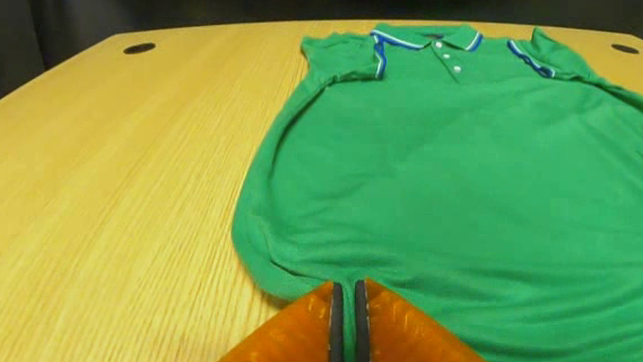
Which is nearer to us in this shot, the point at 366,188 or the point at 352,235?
the point at 352,235

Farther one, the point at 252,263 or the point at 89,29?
the point at 89,29

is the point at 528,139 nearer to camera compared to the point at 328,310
no

